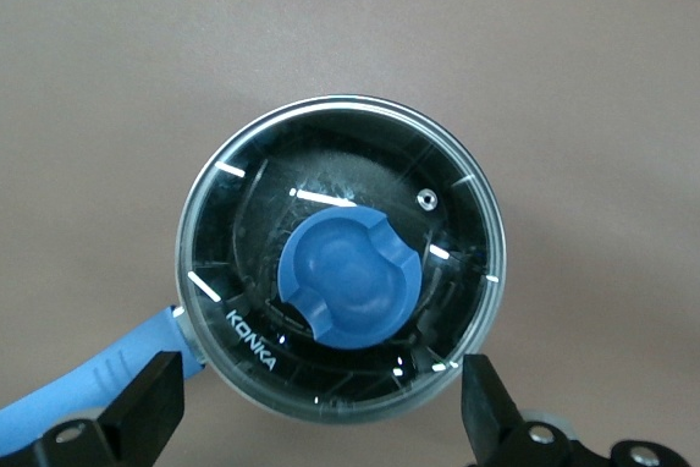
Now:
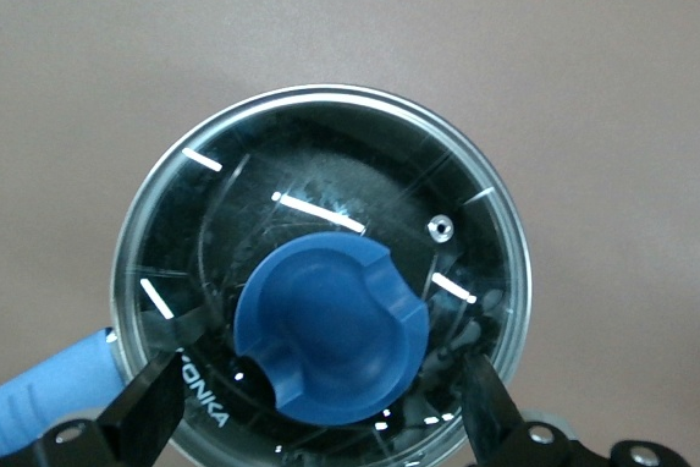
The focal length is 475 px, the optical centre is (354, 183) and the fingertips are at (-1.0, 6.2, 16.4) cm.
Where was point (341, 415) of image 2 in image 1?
[362, 340]
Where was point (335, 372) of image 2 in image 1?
[355, 311]
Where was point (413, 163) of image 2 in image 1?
[405, 153]
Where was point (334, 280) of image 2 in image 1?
[347, 241]
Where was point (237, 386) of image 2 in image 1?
[281, 347]
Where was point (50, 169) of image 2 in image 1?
[103, 188]
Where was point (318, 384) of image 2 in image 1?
[343, 320]
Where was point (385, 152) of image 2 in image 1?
[379, 145]
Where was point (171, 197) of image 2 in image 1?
[210, 203]
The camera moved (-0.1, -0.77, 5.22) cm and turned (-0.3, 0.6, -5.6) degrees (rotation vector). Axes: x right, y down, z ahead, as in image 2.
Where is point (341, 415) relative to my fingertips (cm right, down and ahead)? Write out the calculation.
Same point in image 1: (362, 340)
Lens distortion: small
Corrected for the turn = (362, 340) rotated by (0.3, -0.6, 5.6) degrees = (342, 337)
Disparity in y = 337 - 415 = -78 px
Pixels from centre = 337 - 183 = 154 px
Depth = (focal length * move down - pixels from centre * move ahead) / disparity = (475 * (-0.77) - 154 * 5.22) / (-78) = (-365.75 - 803.88) / (-78) = -1169.63 / (-78) = 15.0 cm
Right of the camera = (x - centre x) * depth / focal length = (341 - 354) * 15.0 / 475 = -0.4 cm
Down from the camera = (y - centre y) * depth / focal length = (415 - 183) * 15.0 / 475 = 7.3 cm
From the fingertips = (right, down, depth) - fingertips = (-0.4, 7.3, 15.0) - (-1.0, 6.2, 16.4) = (0.6, 1.1, -1.4) cm
Between the fingers? maybe
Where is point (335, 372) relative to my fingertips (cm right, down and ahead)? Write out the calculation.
Same point in image 1: (355, 311)
Lens distortion: small
Corrected for the turn = (355, 311) rotated by (0.3, -0.6, 5.6) degrees = (338, 308)
Disparity in y = 308 - 372 = -64 px
Pixels from centre = 308 - 183 = 125 px
Depth = (focal length * move down - pixels from centre * move ahead) / disparity = (475 * (-0.77) - 125 * 5.22) / (-64) = (-365.75 - 652.5) / (-64) = -1018.25 / (-64) = 15.9 cm
Right of the camera = (x - centre x) * depth / focal length = (335 - 354) * 15.9 / 475 = -0.6 cm
Down from the camera = (y - centre y) * depth / focal length = (372 - 183) * 15.9 / 475 = 6.3 cm
From the fingertips = (right, down, depth) - fingertips = (-0.6, 6.3, 15.9) - (-1.0, 6.2, 16.4) = (0.4, 0.1, -0.5) cm
Between the fingers? yes
